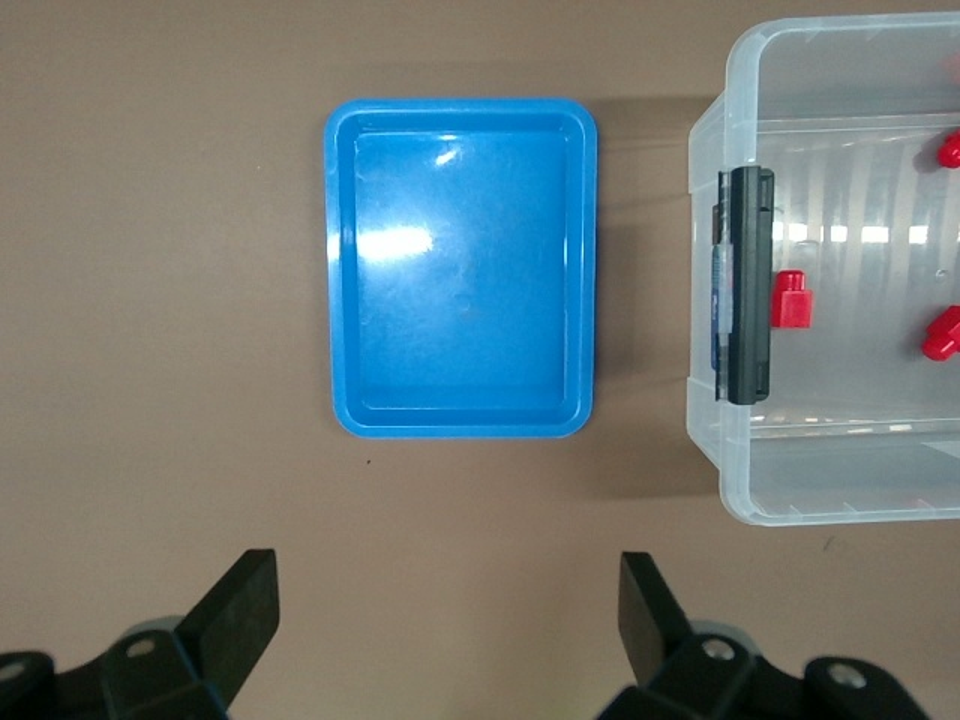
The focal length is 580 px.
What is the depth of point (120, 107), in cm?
57.8
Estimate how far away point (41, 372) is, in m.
0.613
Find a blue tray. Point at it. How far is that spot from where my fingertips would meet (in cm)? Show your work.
Where the fingertips would meet: pixel (448, 586), depth ≈ 16.4 cm
Blue tray: pixel (461, 201), depth ≈ 59.3 cm
Forward = object depth - fingertip depth = 59.3 - 16.4 = 42.9 cm
Right of the fingertips ≈ -1.4 cm
Down from the fingertips ≈ -23.0 cm
Distance = √(forward² + right² + down²) = √(42.9² + (-1.4)² + (-23.0)²) = 48.7 cm
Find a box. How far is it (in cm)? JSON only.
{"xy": [842, 105], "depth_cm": 56.8}
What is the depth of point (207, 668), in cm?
11.5
